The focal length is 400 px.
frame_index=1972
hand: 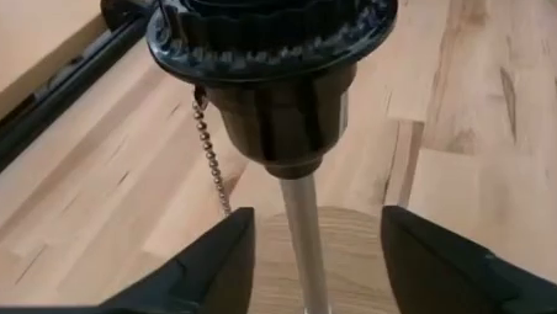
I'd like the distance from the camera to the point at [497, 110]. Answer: 36.3 cm
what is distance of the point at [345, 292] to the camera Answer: 24.0 cm
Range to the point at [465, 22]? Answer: 46.8 cm
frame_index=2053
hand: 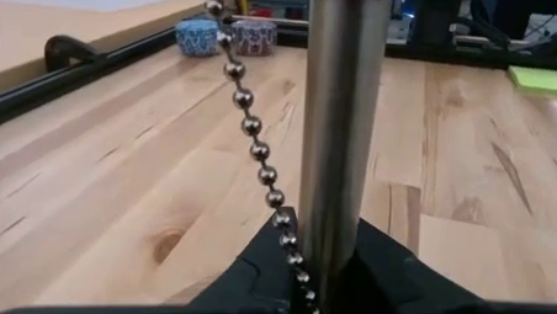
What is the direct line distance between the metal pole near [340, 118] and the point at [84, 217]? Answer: 21.4 cm
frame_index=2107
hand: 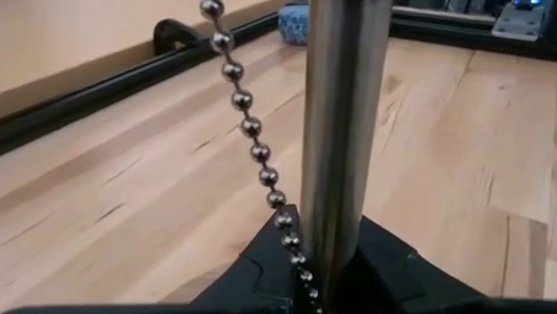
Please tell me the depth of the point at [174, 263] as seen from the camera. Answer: 20.1 cm
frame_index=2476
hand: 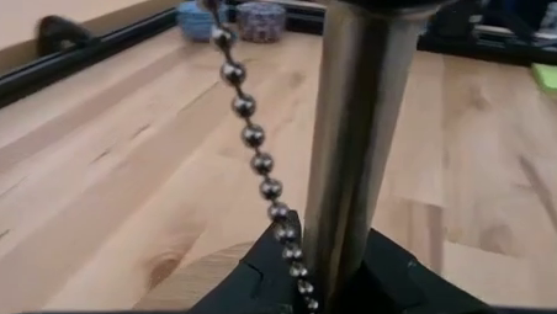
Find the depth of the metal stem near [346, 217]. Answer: 6.5 cm
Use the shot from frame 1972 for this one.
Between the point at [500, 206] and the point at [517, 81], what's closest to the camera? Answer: the point at [500, 206]
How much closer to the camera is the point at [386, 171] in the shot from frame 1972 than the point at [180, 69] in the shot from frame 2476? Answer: 5.9 cm
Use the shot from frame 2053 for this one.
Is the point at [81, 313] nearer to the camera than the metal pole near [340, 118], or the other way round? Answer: the point at [81, 313]
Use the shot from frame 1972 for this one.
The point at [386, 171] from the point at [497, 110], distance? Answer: 13.1 cm
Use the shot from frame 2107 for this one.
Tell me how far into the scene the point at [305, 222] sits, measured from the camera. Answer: 7.3 cm
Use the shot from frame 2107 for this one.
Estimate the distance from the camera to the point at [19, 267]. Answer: 19.9 cm
